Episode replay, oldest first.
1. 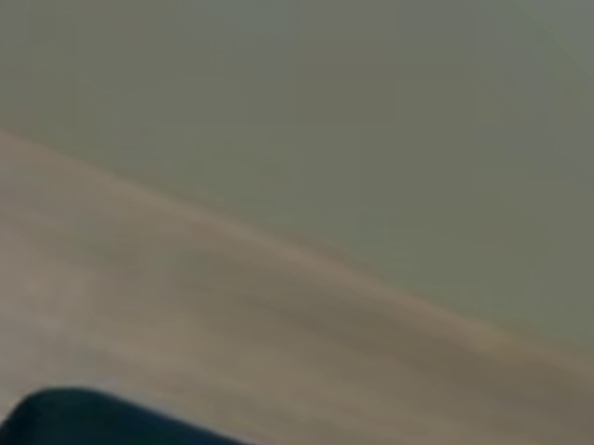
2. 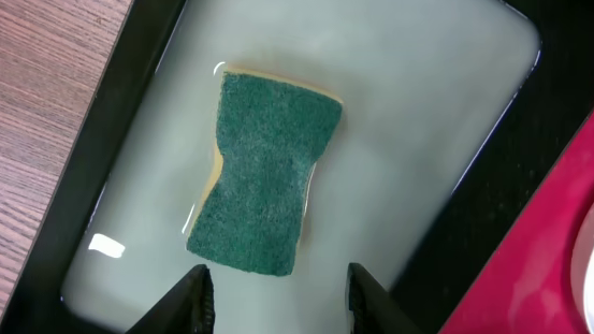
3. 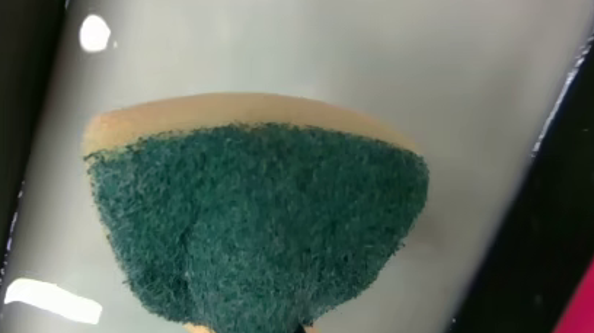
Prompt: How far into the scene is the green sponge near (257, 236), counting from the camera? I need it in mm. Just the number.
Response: 84

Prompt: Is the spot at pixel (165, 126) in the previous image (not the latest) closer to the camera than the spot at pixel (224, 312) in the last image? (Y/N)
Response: N

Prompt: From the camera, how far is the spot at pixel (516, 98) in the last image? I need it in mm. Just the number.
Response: 176

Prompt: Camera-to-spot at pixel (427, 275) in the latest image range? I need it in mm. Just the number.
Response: 187

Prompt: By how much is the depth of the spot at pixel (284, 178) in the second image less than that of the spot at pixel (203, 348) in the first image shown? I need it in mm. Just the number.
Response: 346

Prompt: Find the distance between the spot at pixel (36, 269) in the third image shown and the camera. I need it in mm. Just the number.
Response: 171

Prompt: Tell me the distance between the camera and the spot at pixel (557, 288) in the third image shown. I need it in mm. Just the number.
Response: 155

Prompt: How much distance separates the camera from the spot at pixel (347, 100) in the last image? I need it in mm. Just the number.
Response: 171

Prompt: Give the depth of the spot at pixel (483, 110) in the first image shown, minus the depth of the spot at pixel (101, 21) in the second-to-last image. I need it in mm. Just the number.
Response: 421

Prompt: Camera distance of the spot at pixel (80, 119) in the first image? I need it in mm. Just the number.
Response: 637

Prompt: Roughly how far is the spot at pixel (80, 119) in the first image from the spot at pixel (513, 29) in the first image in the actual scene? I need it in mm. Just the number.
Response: 289

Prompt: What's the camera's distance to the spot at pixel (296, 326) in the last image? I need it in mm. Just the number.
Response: 85

